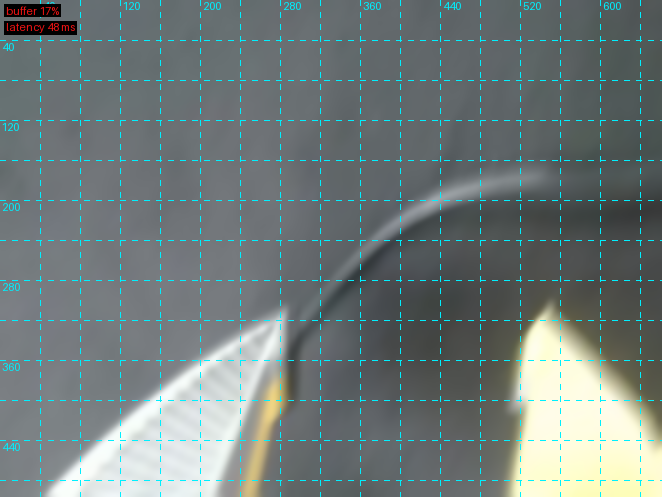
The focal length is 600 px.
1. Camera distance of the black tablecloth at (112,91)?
144 mm
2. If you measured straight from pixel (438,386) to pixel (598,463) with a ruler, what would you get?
62 mm
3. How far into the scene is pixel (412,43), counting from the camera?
139 mm
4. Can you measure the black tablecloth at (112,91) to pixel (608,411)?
125 mm
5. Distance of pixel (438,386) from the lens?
147 mm
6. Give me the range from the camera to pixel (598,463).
86 mm
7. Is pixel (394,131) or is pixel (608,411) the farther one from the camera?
pixel (394,131)
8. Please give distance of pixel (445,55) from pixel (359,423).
91 mm
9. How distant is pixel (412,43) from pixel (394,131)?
20 mm
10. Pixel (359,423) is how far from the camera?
150 mm
